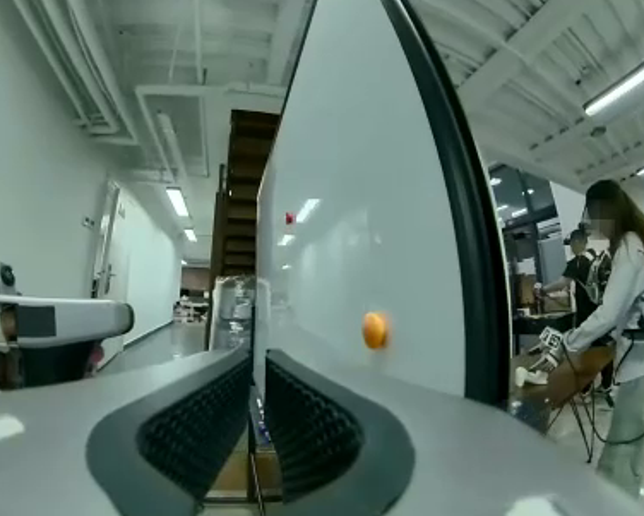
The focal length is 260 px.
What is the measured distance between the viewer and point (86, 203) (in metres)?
1.811

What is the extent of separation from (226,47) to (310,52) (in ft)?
5.145

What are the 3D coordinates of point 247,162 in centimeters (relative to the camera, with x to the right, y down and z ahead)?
(-71.9, -95.5, 237.1)

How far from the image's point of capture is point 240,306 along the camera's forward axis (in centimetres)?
249.1

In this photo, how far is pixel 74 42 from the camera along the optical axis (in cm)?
75.8

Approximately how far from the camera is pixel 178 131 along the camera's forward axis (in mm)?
2163

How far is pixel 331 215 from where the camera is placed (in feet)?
1.230

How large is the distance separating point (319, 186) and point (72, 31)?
6.146 ft

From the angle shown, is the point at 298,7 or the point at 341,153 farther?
the point at 298,7

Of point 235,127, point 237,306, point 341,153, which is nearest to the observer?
point 341,153

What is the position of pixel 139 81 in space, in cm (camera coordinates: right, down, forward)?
(-143.7, -144.6, 145.9)

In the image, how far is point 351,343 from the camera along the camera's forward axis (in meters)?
0.310

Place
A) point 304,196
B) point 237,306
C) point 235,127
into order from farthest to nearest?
1. point 237,306
2. point 235,127
3. point 304,196

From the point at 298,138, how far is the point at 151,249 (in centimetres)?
364.3

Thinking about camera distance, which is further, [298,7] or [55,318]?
[298,7]

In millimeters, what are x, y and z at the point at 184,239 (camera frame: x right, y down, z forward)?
(-2079, -253, 3540)

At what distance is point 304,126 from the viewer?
0.488 m

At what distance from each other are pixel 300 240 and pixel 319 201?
5.09 inches

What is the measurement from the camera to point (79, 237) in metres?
1.763

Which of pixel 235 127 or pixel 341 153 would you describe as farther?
pixel 235 127

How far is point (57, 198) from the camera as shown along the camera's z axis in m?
1.358

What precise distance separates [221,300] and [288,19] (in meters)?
2.444

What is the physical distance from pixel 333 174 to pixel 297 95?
31.7 centimetres
